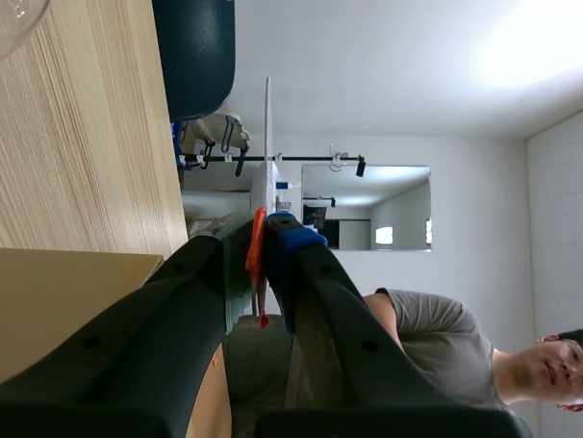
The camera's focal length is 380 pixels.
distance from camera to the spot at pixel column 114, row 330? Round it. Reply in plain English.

Somewhere near 6 centimeters.

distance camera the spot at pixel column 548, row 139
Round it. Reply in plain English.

The depth is 220 centimeters.

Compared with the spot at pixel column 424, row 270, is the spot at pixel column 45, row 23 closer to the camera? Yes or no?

yes

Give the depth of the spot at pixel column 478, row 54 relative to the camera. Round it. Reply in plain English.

It's roughly 150 centimeters from the lens.

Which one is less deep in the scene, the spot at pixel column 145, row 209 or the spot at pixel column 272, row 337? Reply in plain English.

The spot at pixel column 145, row 209 is nearer the lens.

